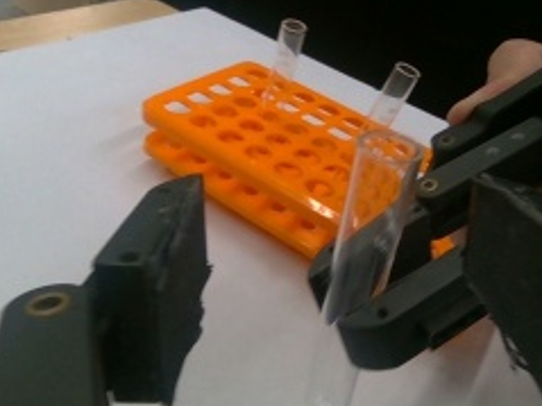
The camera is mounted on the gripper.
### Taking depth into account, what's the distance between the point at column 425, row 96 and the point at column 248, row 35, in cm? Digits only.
66.3

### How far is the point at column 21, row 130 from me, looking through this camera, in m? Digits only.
0.357

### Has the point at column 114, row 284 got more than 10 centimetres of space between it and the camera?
no

